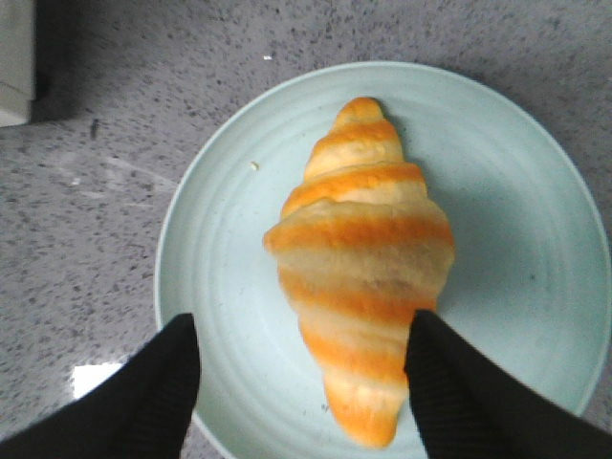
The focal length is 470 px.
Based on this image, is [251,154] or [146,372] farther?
[251,154]

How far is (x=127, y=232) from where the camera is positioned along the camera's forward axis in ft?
0.819

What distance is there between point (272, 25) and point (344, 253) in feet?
0.452

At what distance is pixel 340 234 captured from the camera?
0.616 feet

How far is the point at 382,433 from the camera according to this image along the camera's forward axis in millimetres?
206

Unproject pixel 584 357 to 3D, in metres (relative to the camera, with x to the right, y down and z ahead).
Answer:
(0.117, 0.059, 0.202)

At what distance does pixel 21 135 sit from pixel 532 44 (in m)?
0.275

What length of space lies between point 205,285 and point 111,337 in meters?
0.058

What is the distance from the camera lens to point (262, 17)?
0.252 meters

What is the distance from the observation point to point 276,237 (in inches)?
7.86

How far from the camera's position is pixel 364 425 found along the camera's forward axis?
206 mm

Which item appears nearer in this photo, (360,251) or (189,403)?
(189,403)

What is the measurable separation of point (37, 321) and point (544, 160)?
0.265m

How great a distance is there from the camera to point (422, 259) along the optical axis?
0.191 metres

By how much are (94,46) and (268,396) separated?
21.0 centimetres

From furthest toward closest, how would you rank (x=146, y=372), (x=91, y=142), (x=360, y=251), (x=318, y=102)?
(x=91, y=142)
(x=318, y=102)
(x=360, y=251)
(x=146, y=372)

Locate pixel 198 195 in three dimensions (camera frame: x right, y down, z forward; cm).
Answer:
(-5.5, -1.2, 23.2)

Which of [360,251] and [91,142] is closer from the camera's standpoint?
[360,251]

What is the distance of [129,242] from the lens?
0.249m

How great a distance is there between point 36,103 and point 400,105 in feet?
0.650

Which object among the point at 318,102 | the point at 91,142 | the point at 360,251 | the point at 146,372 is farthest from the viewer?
the point at 91,142

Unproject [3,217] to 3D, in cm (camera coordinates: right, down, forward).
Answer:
(-16.6, -0.1, 25.7)

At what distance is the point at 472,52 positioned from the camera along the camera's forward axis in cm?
23.9
